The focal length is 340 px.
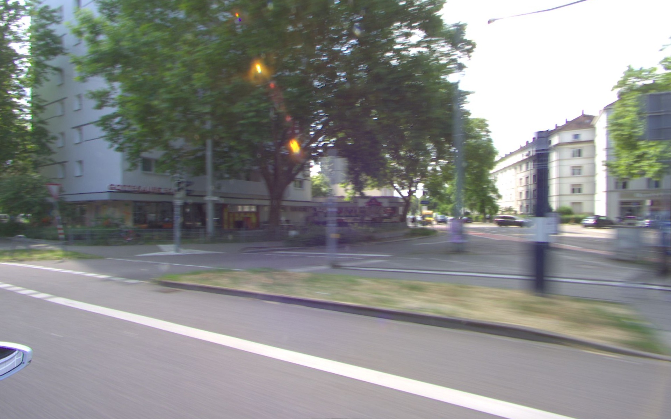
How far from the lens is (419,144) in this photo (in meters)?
16.6

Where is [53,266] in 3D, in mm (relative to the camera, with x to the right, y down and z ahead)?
(-9584, 1644, 11647)

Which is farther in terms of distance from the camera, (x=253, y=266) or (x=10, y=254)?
(x=10, y=254)

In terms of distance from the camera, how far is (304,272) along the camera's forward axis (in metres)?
9.44

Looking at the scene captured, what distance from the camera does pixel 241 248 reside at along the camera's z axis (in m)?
18.2

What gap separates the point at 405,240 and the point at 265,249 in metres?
11.8

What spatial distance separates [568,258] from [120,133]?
2461 centimetres

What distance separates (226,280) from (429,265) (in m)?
5.85

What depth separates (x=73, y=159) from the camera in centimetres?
3116

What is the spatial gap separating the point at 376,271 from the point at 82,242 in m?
17.8

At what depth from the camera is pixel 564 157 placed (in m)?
59.8

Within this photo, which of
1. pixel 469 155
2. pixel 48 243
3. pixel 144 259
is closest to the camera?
pixel 144 259

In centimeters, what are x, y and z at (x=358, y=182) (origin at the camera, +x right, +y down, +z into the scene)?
(192, -281, 2949)

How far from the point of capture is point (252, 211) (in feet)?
129

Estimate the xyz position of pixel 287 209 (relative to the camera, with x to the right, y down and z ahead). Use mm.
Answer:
(-6349, -828, 44469)

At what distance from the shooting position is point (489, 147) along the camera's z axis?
37003mm

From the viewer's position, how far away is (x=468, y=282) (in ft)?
25.2

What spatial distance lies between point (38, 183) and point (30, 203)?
1.27 metres

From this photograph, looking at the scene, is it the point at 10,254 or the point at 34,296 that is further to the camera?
the point at 10,254

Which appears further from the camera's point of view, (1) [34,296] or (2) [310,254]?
(2) [310,254]

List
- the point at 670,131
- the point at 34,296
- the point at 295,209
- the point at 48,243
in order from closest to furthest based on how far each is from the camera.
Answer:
the point at 34,296 < the point at 670,131 < the point at 48,243 < the point at 295,209

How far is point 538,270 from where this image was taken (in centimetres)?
597

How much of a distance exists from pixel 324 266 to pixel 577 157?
65062mm
